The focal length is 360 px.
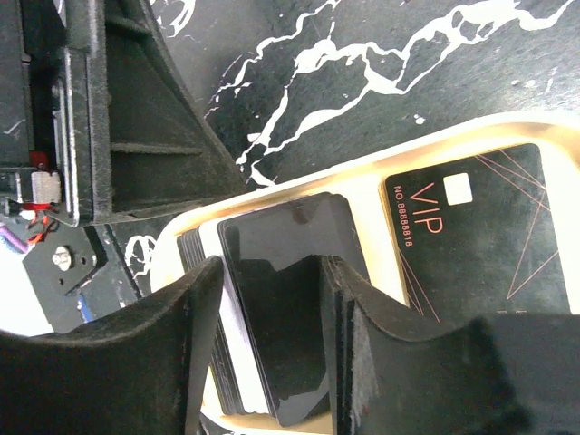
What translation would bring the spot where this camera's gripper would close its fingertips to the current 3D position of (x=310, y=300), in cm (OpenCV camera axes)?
(1.6, 1.5, -0.5)

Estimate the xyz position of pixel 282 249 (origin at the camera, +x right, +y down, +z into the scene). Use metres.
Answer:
(-0.003, 0.012, 0.144)

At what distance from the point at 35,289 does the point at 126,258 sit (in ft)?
0.45

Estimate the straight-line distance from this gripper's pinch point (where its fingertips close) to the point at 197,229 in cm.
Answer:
3.6

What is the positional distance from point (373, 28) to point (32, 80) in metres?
0.13

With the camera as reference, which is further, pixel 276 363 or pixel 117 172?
pixel 276 363

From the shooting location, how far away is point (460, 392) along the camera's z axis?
41 millimetres

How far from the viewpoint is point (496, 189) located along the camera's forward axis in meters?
0.13

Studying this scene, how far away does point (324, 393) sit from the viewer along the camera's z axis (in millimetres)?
147

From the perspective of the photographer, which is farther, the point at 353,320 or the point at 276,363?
the point at 276,363

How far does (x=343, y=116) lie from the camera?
0.533 ft

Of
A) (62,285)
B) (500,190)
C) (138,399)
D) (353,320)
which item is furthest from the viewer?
(62,285)

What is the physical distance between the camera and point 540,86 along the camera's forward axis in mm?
126

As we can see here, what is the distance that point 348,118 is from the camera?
161 mm

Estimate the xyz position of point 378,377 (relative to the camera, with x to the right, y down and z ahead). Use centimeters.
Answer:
(1.5, 2.7, 6.0)

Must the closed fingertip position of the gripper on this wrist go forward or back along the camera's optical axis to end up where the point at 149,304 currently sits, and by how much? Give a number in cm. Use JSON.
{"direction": "back", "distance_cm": 6.0}

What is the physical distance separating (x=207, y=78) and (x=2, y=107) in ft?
0.39

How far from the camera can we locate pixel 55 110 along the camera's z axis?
0.336 feet

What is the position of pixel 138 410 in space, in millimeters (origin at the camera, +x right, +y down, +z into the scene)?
(-26, 33, 61)

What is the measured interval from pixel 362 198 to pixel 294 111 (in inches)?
2.21

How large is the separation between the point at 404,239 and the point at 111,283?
0.724 feet

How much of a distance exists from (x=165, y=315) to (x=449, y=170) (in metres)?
0.11

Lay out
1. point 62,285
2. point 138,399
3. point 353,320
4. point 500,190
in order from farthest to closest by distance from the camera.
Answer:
point 62,285, point 500,190, point 353,320, point 138,399

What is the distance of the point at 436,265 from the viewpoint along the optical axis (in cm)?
14.3

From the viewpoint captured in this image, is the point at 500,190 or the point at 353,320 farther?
the point at 500,190

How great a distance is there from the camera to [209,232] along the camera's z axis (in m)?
0.15

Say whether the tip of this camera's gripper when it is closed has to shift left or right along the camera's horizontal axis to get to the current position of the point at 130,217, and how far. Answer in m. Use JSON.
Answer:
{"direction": "left", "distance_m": 0.047}
